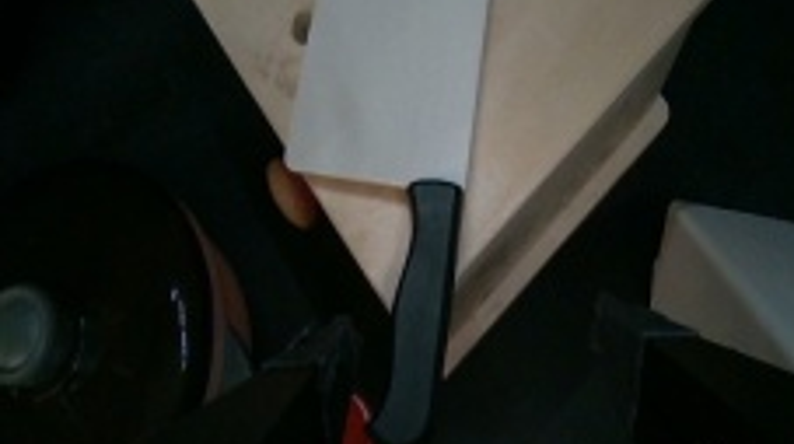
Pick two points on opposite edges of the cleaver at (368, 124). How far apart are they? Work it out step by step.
Actual span ≈ 5.0 cm
Edge pixels: (294, 115), (471, 137)
Span in the image = √((471 - 294)² + (137 - 115)²) = 178 px
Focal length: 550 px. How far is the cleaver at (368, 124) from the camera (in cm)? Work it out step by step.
Distance from the camera = focal length × actual span / span in the image = 550 × 5.0 / 178 = 15.4 cm
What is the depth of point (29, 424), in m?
0.185
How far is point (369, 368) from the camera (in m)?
0.254
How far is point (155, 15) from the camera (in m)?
0.308
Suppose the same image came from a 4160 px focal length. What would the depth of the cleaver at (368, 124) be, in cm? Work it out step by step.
Distance from the camera = focal length × actual span / span in the image = 4160 × 5.0 / 178 = 116.9 cm
